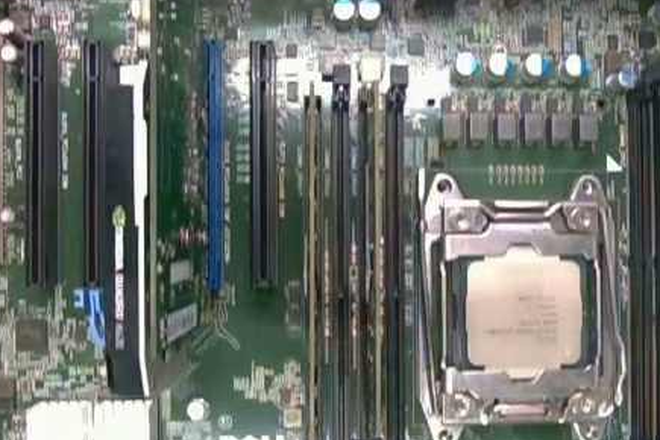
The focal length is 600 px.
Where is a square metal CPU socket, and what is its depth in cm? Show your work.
Location: (519, 342)
Endpoints: (521, 202), (521, 422)
Apparent size = 422 − 202 = 220 px
Physical size ≈ 8.2 cm
Distance from the camera = focal length × physical size ÷ apparent size = 600 × 8.2 ÷ 220 = 22.4 cm
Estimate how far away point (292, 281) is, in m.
0.226
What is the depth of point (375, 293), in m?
0.225
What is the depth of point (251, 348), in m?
0.225
